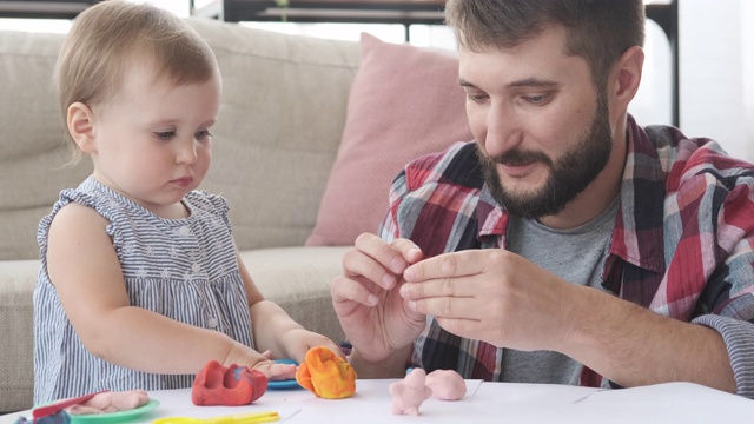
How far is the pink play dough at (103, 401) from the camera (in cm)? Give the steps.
Edge pixels: (68, 408), (149, 401)
Physical size ≈ 7.6 cm
Size in pixels = sqrt((149 - 68)^2 + (408 - 401)^2) = 81 px
Focal length ≈ 1040 px
Depth = focal length * physical size / size in pixels = 1040 * 7.6 / 81 = 97.6 cm
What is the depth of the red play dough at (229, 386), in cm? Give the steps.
Edge pixels: (193, 383), (267, 383)
Physical size ≈ 7.3 cm
Size in pixels = 267 - 193 = 74 px
Depth = focal length * physical size / size in pixels = 1040 * 7.3 / 74 = 102.6 cm
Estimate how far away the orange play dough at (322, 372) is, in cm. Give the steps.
Edge pixels: (295, 374), (356, 375)
Physical size ≈ 6.2 cm
Size in pixels = sqrt((356 - 295)^2 + (375 - 374)^2) = 61 px
Depth = focal length * physical size / size in pixels = 1040 * 6.2 / 61 = 105.7 cm
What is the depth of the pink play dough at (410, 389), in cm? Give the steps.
Edge pixels: (415, 368), (415, 415)
Physical size ≈ 4.4 cm
Size in pixels = 415 - 368 = 47 px
Depth = focal length * physical size / size in pixels = 1040 * 4.4 / 47 = 97.4 cm
